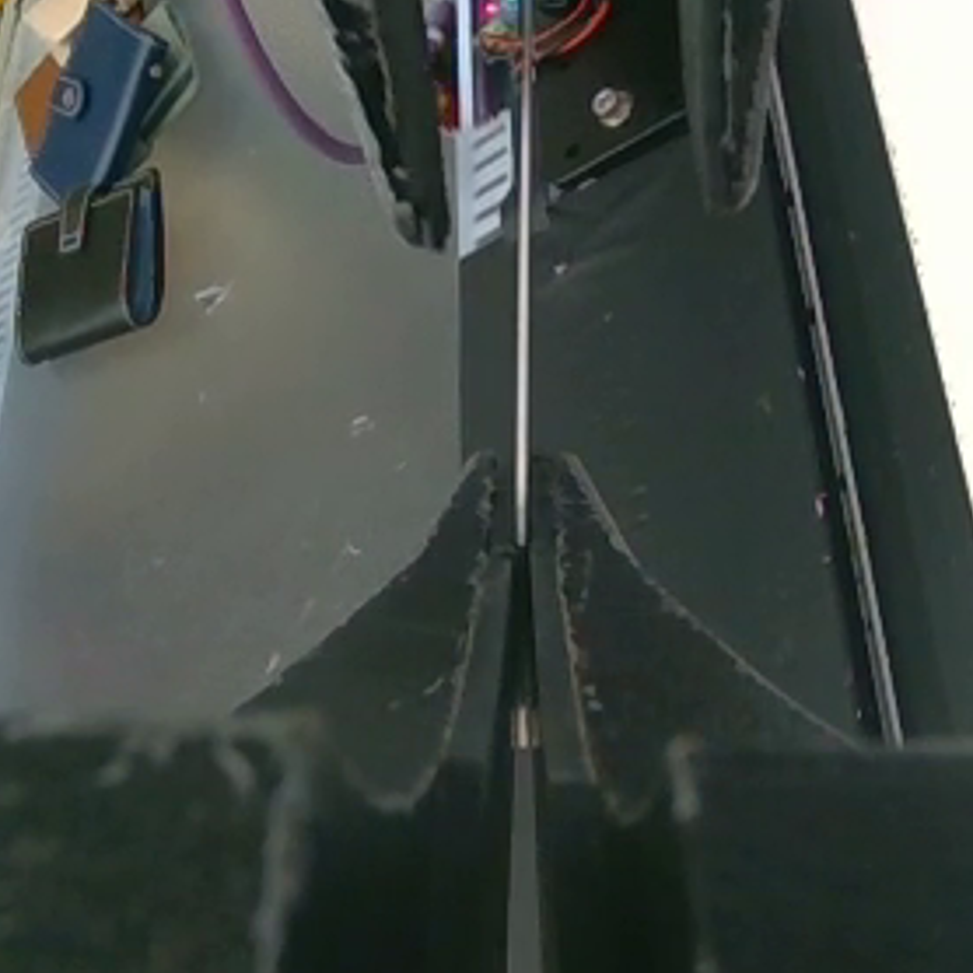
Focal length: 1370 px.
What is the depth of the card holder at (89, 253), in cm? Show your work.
Real span ~ 7.7 cm
Edges: (91, 190), (91, 344)
Apparent span = 344 - 190 = 154 px
Distance from the camera = focal length * real span / apparent span = 1370 * 7.7 / 154 = 68.5 cm
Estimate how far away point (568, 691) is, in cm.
8.3
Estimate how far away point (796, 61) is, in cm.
43.4
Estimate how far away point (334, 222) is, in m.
0.568
